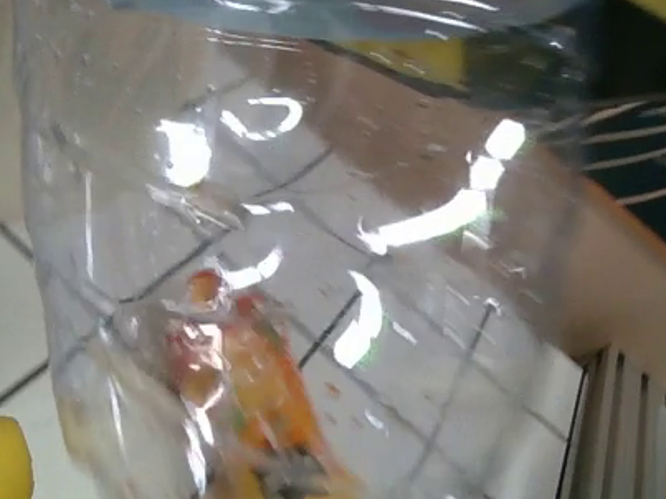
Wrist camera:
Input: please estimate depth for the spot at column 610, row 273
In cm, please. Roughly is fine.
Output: 61 cm
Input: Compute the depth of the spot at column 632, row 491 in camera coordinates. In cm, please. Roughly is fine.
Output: 52 cm
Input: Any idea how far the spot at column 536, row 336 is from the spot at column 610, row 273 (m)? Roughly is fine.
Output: 0.10 m
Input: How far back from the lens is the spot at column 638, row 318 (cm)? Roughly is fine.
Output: 61 cm
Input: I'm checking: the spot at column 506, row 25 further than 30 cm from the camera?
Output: Nope
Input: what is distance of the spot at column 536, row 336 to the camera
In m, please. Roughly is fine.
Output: 0.58 m
